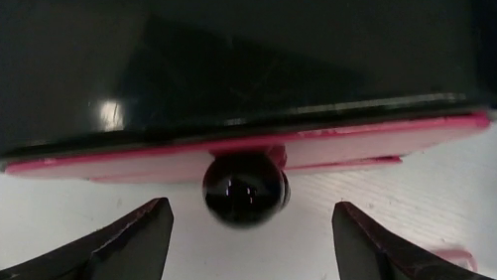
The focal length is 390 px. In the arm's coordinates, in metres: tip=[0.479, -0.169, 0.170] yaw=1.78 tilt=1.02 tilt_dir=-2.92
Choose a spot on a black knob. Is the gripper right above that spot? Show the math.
Black knob: at (246, 189)
Spot straight below the gripper: (250, 209)
Offset right in the picture ≈ -0.001 m
Offset up in the picture ≈ 0.007 m
Picture right, in the arm's axes = (cos(yaw), sin(yaw)) = (cos(1.78), sin(1.78)) = (-0.208, 0.978)
Picture up, in the arm's axes = (-sin(yaw), cos(yaw)) = (-0.978, -0.208)
Move = offset right × picture right + offset up × picture up = -0.001 × (-0.208, 0.978) + 0.007 × (-0.978, -0.208) = (-0.007, -0.002) m
Target = tip + move = (0.479, -0.169) + (-0.007, -0.002) = (0.472, -0.171) m
Length of the move = √((-0.007)² + (-0.002)²) = 0.007 m
Lined up (within 0.02 m)? 0.007 < 0.02, so yes
